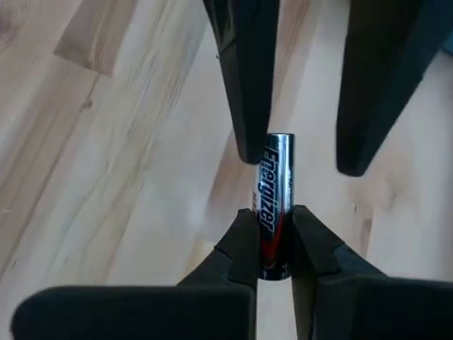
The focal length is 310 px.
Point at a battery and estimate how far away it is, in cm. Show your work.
Position in the image: (272, 190)
Opposite edges: (271, 280), (273, 133)
Apparent size = sqrt((273 - 271)^2 + (280 - 133)^2) = 147 px
Real size: about 4.7 cm
Depth = focal length * real size / apparent size = 310 * 4.7 / 147 = 9.9 cm
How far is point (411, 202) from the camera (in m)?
0.256
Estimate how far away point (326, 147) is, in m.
0.245
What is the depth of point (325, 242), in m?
0.077
